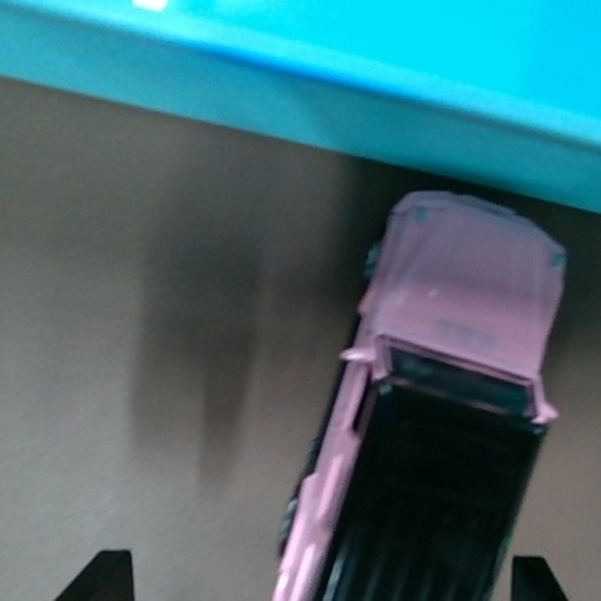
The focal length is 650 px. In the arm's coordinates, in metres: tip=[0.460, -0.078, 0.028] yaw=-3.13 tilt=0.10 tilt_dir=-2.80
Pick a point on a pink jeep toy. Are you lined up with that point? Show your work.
Pink jeep toy: pixel (412, 488)
Spot straight below the gripper: (327, 568)
Offset right in the image: about 0.020 m
Offset up in the image: about 0.025 m
Image right, in the arm's axes = (cos(yaw), sin(yaw)) = (cos(-3.13), sin(-3.13)) = (-1.000, -0.012)
Image up, in the arm's axes = (-sin(yaw), cos(yaw)) = (0.012, -1.000)
Move = offset right * image right + offset up * image up = 0.020 * (-1.000, -0.012) + 0.025 * (0.012, -1.000) = (-0.020, -0.025) m
Goal = tip + move = (0.460, -0.078) + (-0.020, -0.025) = (0.440, -0.103) m
Length of the move = sqrt((-0.020)^2 + (-0.025)^2) = 0.032 m
Lined up (within 0.02 m)? 0.032 >= 0.02, so no
